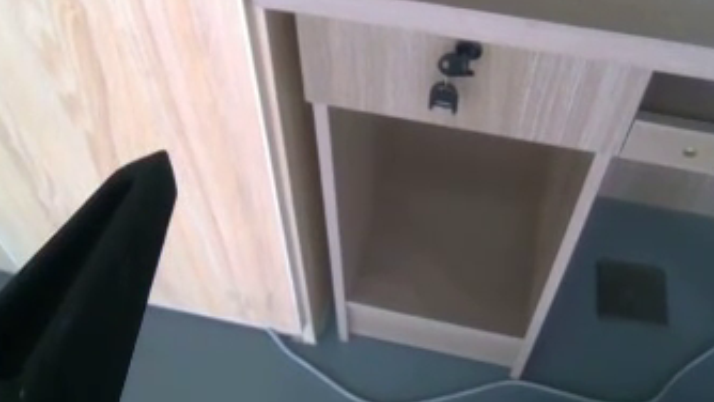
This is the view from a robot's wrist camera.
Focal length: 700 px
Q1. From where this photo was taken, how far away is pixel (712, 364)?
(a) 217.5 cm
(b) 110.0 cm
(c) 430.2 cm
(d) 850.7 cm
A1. b

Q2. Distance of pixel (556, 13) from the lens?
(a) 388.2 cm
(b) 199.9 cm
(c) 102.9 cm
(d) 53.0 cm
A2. d

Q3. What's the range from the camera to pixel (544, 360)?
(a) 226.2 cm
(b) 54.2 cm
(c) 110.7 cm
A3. c

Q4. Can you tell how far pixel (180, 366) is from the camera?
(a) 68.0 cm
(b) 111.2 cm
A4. b

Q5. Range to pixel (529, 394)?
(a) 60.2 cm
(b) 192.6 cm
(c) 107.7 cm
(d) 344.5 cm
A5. c

